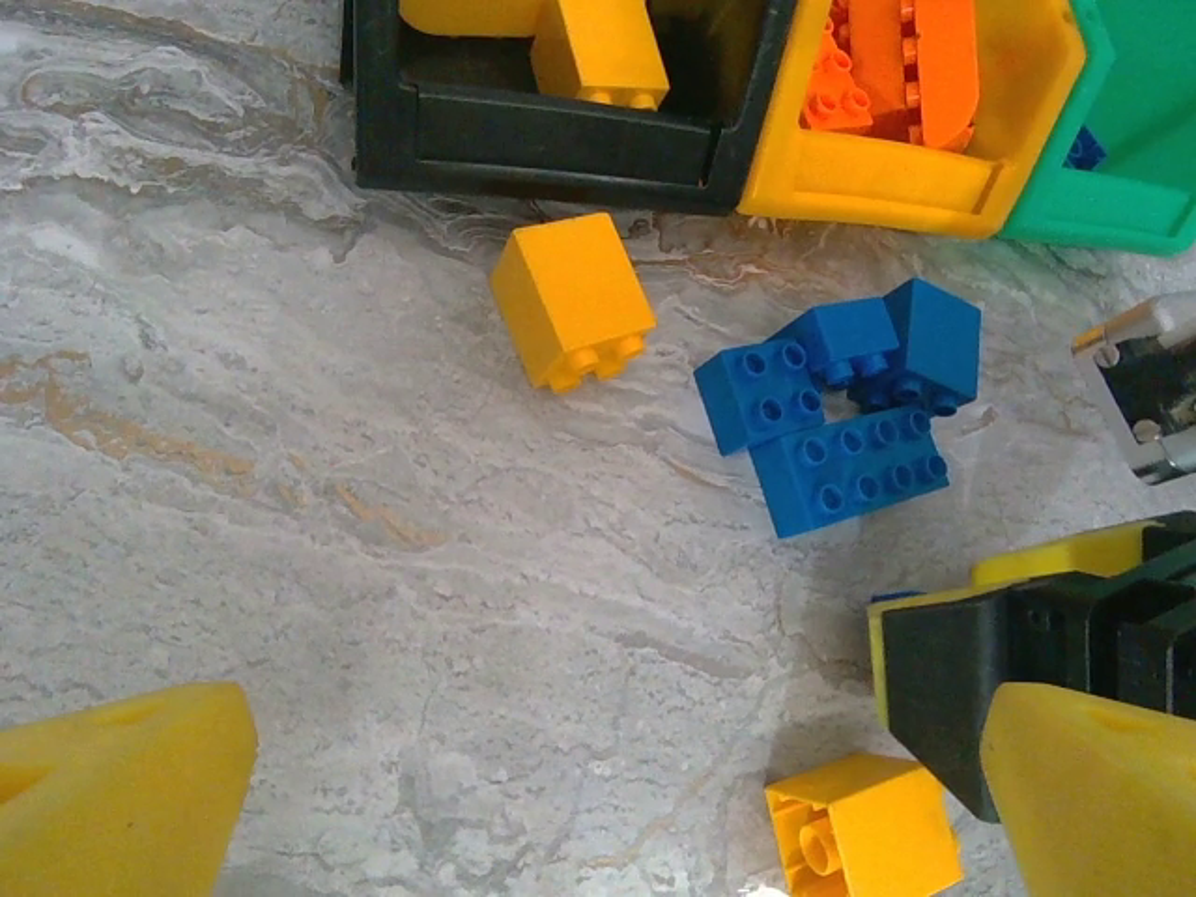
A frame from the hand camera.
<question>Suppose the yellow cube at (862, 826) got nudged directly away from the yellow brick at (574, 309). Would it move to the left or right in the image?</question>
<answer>Right</answer>
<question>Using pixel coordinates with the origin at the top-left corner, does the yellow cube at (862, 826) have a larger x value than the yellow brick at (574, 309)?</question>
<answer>Yes</answer>
